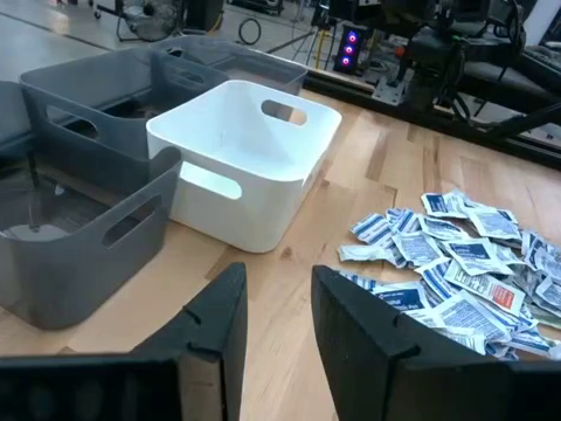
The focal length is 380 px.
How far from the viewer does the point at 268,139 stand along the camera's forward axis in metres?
0.465

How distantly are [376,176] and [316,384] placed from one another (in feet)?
1.055

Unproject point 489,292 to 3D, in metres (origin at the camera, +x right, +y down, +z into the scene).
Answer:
(0.178, 0.071, 0.339)

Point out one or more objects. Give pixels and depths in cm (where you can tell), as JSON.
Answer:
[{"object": "white bin", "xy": [246, 158]}, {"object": "packets", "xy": [473, 271], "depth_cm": 36.1}]

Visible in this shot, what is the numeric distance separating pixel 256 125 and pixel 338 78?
35.2 cm

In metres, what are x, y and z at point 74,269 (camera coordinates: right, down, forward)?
(-0.125, 0.036, 0.218)

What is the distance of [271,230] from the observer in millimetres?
319

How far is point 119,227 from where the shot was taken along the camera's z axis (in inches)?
10.53

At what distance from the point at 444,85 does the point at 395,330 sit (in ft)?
2.274

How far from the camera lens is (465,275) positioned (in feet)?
1.167

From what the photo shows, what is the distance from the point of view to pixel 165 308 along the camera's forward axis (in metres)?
0.278

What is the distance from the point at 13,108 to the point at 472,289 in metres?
0.459

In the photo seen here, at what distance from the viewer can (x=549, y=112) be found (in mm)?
659

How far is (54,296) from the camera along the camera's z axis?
8.68 inches

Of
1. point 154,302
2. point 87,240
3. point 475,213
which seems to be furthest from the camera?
point 475,213

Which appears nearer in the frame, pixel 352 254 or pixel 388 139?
pixel 352 254

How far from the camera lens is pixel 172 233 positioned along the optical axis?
0.336 metres

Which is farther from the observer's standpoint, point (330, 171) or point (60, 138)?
point (330, 171)
